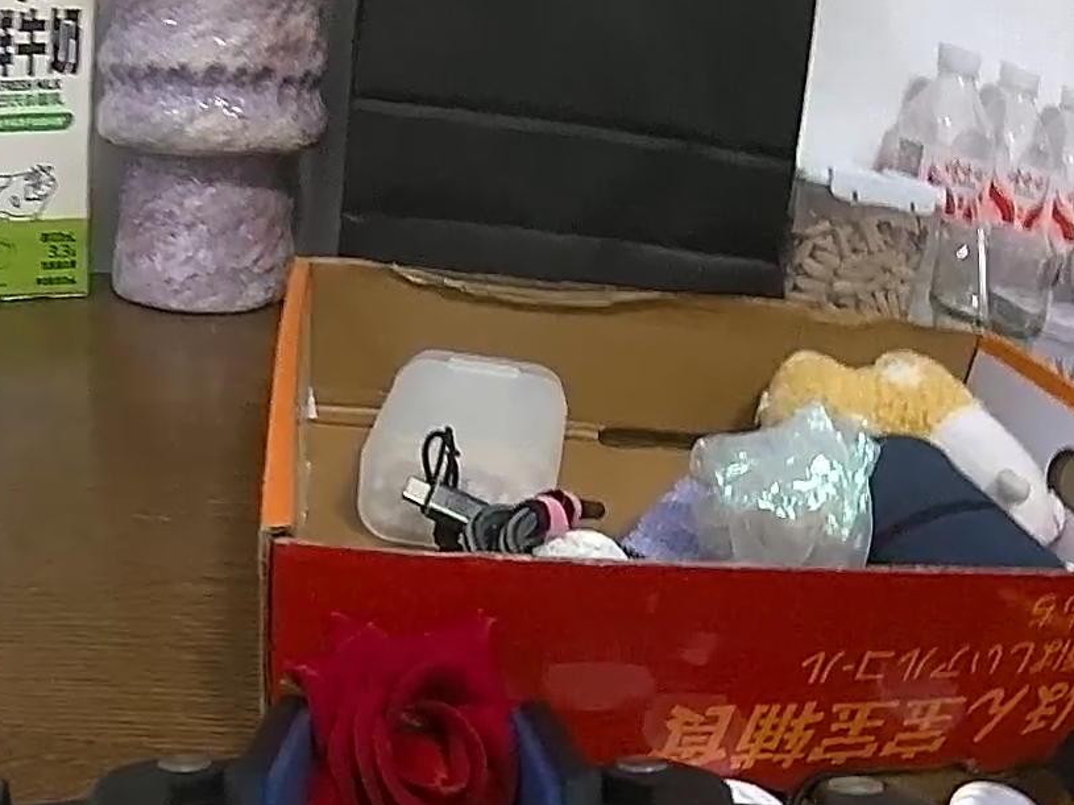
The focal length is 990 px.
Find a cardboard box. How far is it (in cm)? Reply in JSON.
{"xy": [735, 669], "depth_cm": 20.6}
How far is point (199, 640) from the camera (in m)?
0.28
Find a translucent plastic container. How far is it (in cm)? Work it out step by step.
Position in the image: (508, 409)
Endpoints: (366, 439), (559, 465)
Apparent size = sqrt((559 - 366)**2 + (465 - 439)**2) = 195 px
Physical size ~ 6.7 cm
Distance = focal length * physical size / apparent size = 990 * 6.7 / 195 = 34.0 cm
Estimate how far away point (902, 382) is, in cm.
38.5
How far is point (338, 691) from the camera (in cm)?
15.0
